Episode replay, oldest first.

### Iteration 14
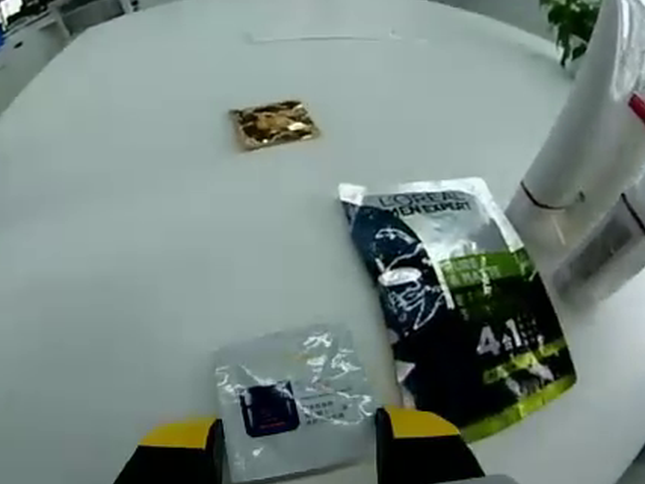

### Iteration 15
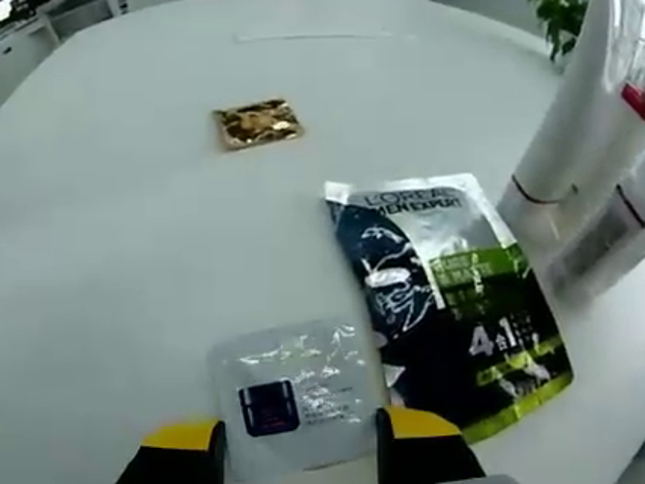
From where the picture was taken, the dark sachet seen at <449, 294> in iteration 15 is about 0.15 metres away.

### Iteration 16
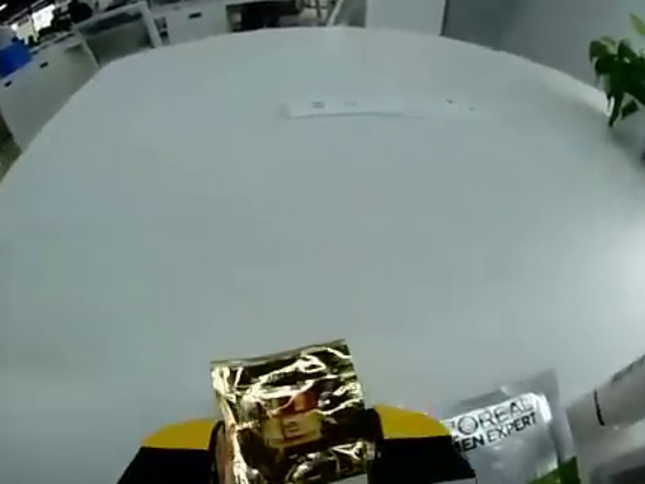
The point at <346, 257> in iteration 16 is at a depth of 0.22 metres.
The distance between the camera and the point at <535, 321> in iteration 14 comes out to 0.15 metres.
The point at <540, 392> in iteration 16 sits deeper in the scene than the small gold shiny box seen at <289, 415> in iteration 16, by 0.04 metres.
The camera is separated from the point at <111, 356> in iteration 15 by 0.12 metres.
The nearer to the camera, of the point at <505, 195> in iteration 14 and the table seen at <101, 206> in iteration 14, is the table seen at <101, 206> in iteration 14.
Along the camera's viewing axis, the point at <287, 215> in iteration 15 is 0.18 metres out.
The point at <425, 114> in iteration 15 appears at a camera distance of 0.27 metres.
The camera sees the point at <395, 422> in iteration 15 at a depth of 0.09 metres.
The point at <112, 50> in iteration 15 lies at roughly 0.39 metres from the camera.
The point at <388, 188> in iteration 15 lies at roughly 0.20 metres from the camera.
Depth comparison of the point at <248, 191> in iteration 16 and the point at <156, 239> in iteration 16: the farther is the point at <248, 191> in iteration 16.
